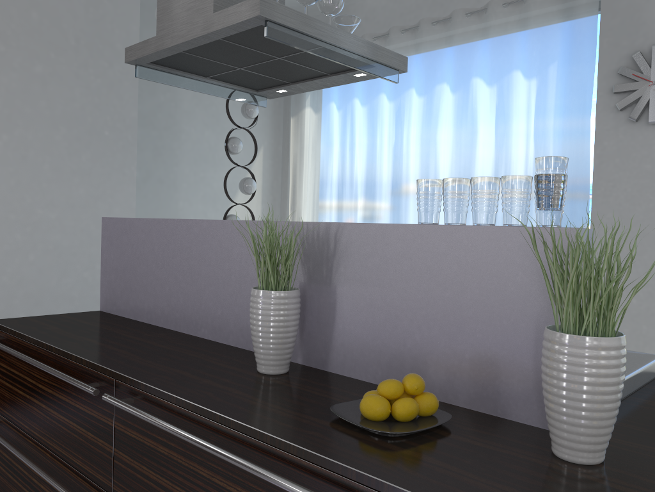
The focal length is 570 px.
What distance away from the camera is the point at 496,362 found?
133 centimetres

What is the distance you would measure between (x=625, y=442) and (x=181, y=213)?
472 cm

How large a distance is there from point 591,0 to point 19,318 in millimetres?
4089

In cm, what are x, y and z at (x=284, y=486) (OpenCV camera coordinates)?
(-8, 45, 107)

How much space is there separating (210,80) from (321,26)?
920 millimetres

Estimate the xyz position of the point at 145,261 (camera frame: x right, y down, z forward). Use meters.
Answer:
(-0.78, 0.06, 2.43)

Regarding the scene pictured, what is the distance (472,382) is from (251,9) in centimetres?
149

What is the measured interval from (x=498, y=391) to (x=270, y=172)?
509 cm

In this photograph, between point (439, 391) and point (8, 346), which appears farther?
point (8, 346)

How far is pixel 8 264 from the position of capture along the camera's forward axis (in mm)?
3516

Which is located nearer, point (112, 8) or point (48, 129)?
point (48, 129)

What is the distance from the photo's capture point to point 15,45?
11.4 feet

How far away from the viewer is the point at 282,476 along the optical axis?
3.75 feet

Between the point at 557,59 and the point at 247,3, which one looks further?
the point at 557,59

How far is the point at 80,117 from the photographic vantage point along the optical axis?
3.80m

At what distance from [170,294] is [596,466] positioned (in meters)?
1.69

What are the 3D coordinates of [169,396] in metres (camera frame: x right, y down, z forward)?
(-0.40, 0.38, 1.42)

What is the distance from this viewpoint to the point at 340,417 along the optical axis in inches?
48.8

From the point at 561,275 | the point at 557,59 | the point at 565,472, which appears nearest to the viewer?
the point at 565,472

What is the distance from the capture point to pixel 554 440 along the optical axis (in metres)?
1.10

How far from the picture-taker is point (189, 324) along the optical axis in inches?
86.7

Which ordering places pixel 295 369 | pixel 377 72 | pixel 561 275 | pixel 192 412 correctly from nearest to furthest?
pixel 561 275, pixel 192 412, pixel 295 369, pixel 377 72

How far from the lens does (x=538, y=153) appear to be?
424 centimetres
